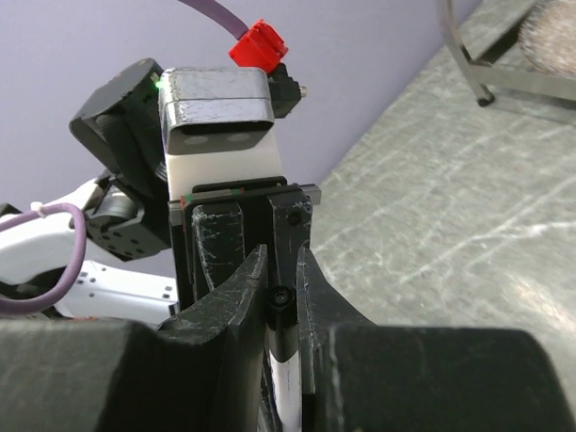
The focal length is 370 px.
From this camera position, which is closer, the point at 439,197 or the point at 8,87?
the point at 439,197

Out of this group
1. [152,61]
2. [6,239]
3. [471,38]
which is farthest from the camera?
[471,38]

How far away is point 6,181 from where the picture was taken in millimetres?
602

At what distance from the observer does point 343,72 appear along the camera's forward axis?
0.687 m

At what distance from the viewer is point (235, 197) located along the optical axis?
0.576 feet

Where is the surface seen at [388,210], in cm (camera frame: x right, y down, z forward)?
(15.3, -0.9, 56.2)

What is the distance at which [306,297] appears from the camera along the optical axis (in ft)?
0.306

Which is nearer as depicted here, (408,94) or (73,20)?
(73,20)

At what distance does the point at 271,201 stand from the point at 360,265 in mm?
388

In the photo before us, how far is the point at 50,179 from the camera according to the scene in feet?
2.028

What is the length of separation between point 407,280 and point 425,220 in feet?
0.290

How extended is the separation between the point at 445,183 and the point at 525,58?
17.8cm

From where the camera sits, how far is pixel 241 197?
0.176 m

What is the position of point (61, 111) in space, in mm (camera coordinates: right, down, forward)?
(-358, -166, 585)

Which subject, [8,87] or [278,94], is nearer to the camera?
[278,94]

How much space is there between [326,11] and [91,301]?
0.579m

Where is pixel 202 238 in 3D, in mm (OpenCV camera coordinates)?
(-38, 10, 165)

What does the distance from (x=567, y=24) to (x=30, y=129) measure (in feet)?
2.525

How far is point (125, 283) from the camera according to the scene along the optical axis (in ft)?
1.460

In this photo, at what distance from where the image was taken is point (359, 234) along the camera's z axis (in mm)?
578

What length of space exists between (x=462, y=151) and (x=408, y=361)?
55.2 centimetres

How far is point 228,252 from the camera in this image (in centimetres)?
17.0

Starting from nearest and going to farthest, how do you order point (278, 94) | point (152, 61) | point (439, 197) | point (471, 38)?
1. point (278, 94)
2. point (152, 61)
3. point (439, 197)
4. point (471, 38)
